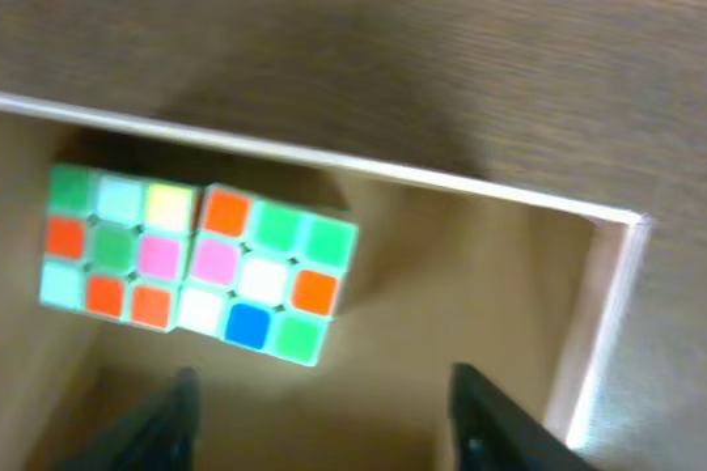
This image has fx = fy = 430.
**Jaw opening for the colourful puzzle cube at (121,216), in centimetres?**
5.6 centimetres

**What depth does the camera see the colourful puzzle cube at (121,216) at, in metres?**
0.157 metres

